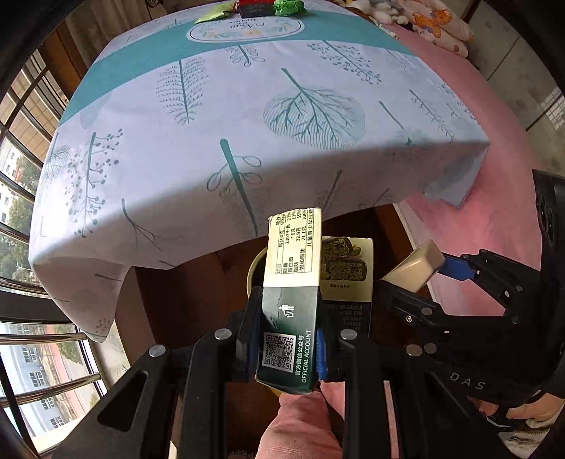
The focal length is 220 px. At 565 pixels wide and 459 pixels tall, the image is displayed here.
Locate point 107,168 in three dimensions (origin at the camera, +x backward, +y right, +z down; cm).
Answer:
(-13.8, -15.4, -6.2)

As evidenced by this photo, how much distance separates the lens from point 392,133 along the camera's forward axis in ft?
0.56

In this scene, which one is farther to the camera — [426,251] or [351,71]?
[351,71]

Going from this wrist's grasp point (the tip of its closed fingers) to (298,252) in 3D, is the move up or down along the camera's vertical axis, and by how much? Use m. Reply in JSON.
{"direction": "up", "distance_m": 0.028}

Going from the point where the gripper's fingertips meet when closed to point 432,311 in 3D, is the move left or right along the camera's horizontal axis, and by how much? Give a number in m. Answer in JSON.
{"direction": "right", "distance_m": 0.090}

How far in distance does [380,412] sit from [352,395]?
0.01 meters

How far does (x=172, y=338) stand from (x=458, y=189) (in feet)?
3.15

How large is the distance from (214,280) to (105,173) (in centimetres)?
65.9

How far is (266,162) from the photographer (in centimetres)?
14.7

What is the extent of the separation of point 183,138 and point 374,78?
23.3 cm

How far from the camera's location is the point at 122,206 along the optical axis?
13.1 cm

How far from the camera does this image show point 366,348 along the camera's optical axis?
0.07 metres

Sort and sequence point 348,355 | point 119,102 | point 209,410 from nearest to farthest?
point 209,410
point 348,355
point 119,102

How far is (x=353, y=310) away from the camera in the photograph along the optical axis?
0.13 metres

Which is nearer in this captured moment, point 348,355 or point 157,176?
point 348,355

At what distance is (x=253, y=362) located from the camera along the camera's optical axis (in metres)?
0.07

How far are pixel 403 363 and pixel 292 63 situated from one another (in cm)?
28.1

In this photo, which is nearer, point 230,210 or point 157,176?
point 157,176

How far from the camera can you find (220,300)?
2.420 feet

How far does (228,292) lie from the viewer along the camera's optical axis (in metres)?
0.75

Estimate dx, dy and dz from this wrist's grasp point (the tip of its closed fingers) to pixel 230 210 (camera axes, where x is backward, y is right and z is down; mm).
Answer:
(-43, -42, -58)

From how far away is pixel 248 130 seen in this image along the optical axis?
155 mm

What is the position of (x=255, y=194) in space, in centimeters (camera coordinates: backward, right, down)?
(-16.8, -2.1, -3.5)

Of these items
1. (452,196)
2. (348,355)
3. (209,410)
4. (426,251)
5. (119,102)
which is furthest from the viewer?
(452,196)

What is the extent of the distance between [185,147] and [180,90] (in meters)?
0.09

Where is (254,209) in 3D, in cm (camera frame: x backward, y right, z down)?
(-18.7, -2.3, -2.6)

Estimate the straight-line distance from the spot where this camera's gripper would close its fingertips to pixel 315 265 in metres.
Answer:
0.05
